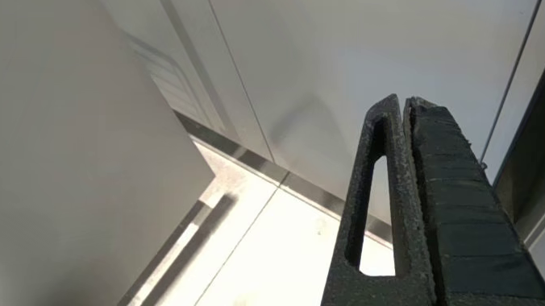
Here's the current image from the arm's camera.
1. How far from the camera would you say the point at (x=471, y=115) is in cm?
41.8 centimetres
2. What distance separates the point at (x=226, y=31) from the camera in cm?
56.7 centimetres
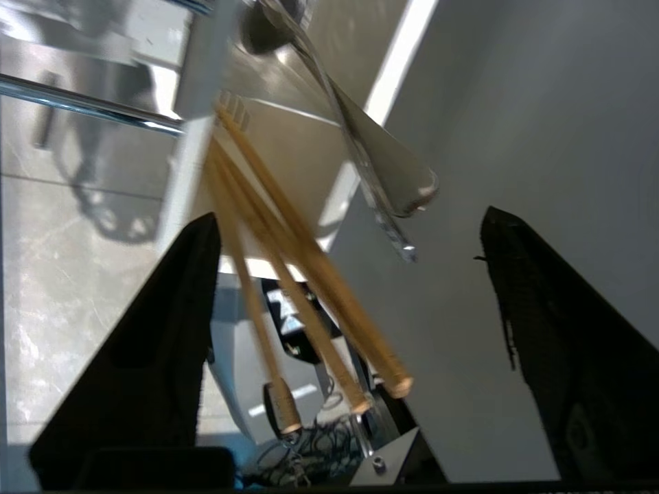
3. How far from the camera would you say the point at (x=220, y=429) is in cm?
120.5 centimetres
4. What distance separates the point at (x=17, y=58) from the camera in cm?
60.7 centimetres
